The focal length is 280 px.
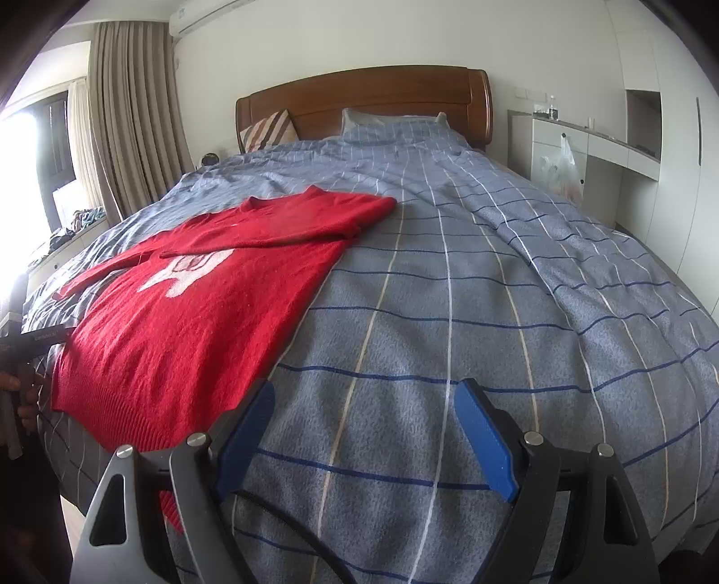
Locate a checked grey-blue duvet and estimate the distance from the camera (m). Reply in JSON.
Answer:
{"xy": [450, 292], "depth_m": 0.191}

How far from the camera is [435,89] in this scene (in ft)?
4.184

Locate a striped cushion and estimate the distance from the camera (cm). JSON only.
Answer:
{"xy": [270, 130], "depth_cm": 150.6}

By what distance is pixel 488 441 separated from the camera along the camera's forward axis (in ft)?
0.245

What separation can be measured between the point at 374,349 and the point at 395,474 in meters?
0.070

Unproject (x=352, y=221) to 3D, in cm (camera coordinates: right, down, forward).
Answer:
(-1.1, -9.1, 27.7)

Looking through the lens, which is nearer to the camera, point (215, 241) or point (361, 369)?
point (361, 369)

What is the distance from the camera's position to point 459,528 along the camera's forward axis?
0.083 meters

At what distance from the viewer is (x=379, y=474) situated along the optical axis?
0.105 metres

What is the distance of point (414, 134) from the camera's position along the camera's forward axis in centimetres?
120.2

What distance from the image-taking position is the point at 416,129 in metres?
1.226

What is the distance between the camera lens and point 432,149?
3.128 feet

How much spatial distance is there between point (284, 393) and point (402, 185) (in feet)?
1.346

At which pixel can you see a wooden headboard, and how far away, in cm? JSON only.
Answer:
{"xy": [382, 97], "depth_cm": 135.7}

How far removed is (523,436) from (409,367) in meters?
0.076

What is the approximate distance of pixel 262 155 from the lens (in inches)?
47.40

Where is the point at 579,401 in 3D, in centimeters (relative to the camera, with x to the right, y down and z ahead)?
(11.6, 5.0, 10.9)

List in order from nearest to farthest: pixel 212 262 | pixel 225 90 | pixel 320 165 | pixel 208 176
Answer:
pixel 212 262, pixel 320 165, pixel 208 176, pixel 225 90

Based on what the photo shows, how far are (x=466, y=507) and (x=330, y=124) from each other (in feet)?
6.327

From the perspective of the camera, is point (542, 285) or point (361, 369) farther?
point (542, 285)
